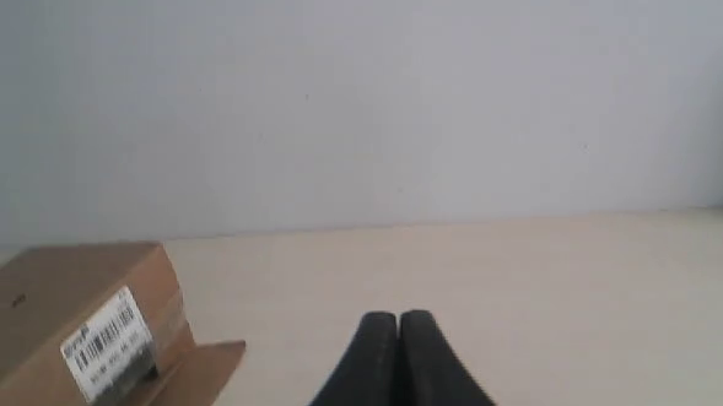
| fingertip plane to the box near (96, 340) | 25.8 cm. |
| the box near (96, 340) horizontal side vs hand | Left. |
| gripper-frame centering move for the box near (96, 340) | Left: 20.0 cm and down: 17.1 cm. |
